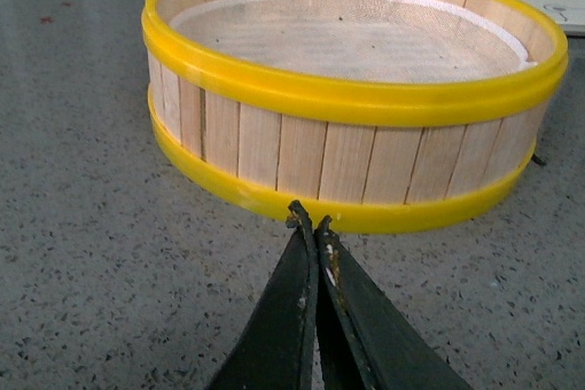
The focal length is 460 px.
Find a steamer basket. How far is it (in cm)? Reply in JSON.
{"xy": [392, 157], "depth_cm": 17.1}
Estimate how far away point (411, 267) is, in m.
0.178
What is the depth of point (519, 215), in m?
0.206
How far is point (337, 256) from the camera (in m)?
0.086
